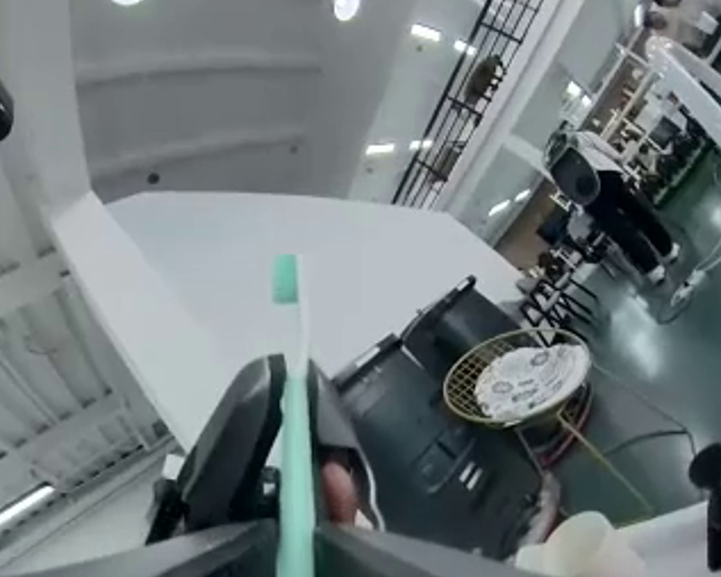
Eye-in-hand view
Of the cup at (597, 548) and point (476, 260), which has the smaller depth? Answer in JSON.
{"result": "cup at (597, 548)"}
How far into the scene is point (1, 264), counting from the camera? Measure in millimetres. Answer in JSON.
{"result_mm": 1240}
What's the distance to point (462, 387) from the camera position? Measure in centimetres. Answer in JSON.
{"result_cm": 135.0}
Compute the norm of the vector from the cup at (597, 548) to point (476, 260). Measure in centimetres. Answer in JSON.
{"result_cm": 359.6}
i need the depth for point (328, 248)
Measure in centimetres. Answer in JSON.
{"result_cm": 297.0}
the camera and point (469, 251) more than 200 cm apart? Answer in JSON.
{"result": true}
